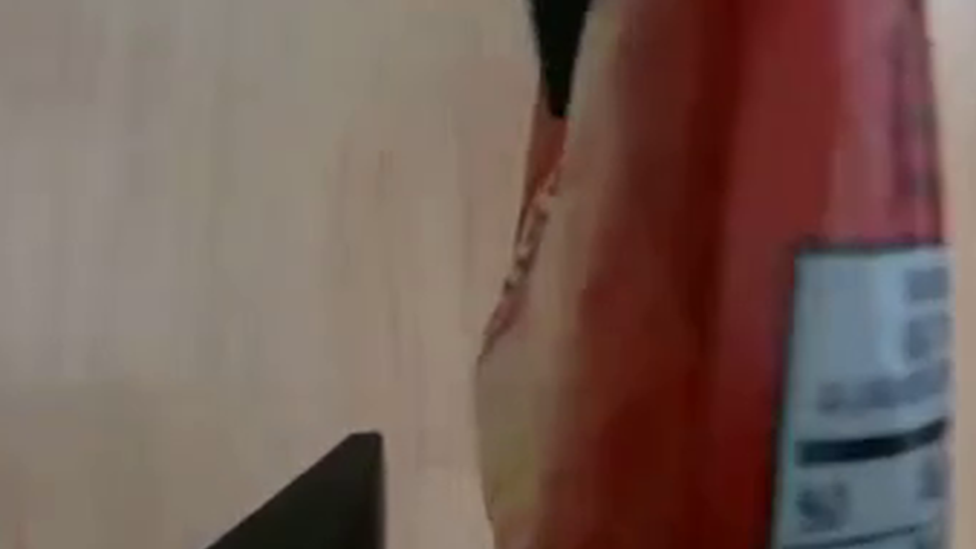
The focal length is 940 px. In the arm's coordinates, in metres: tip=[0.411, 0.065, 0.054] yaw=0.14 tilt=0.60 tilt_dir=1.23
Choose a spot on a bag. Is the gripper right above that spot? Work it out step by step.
Bag: pixel (737, 359)
Going straight down, the gripper lands at: (531, 464)
Error right in the picture ≈ -0.011 m, after correcting for the viewing angle (in raw pixels, the point is right of the landing spot)
Error up in the picture ≈ 0.006 m
Picture right, in the arm's axes = (cos(yaw), sin(yaw)) = (cos(0.14), sin(0.14)) = (0.990, 0.140)
Picture up, in the arm's axes = (-sin(yaw), cos(yaw)) = (-0.140, 0.990)
Move = error right × picture right + error up × picture up = -0.011 × (0.990, 0.140) + 0.006 × (-0.140, 0.990) = (-0.012, 0.004) m
Target = tip + move = (0.411, 0.065) + (-0.012, 0.004) = (0.399, 0.069) m
Distance to move = √((-0.012)² + 0.004²) = 0.013 m
Lined up (within 0.02 m)? 0.013 < 0.02, so yes
